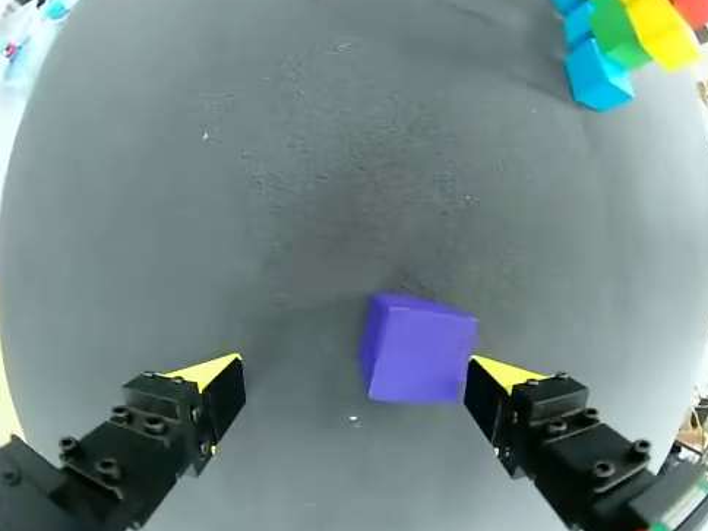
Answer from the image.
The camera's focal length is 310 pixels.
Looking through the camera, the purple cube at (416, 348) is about 3.5 inches away.
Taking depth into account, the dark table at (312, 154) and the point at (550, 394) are 4.4 inches apart.
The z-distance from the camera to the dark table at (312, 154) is 4.4 inches.
